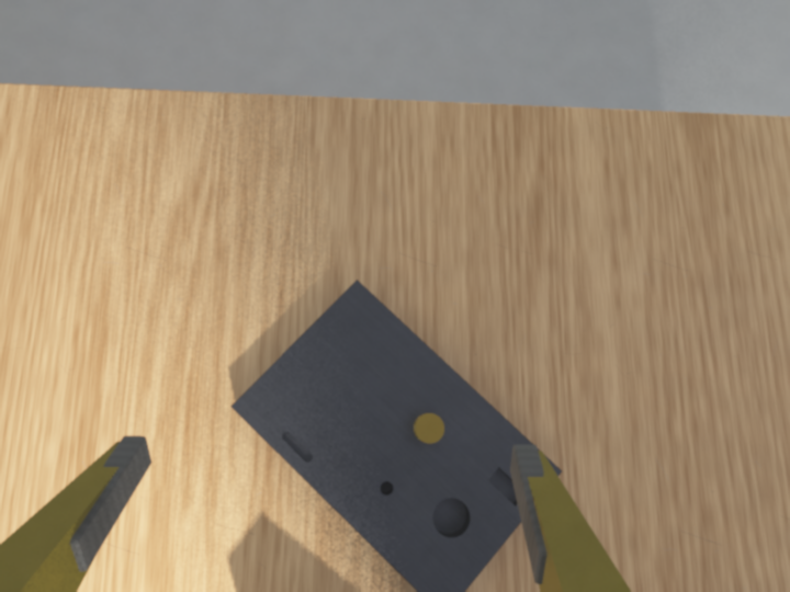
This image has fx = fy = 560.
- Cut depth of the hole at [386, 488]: 0.5 inches
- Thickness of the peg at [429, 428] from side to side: 0.7 inches
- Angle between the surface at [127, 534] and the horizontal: 0 degrees
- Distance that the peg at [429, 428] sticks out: 0.3 inches
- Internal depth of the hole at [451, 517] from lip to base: 0.5 inches
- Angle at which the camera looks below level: 77 degrees
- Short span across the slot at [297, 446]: 0.2 inches
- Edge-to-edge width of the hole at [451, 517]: 0.8 inches
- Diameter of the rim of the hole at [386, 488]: 0.3 inches
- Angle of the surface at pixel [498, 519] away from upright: 90 degrees
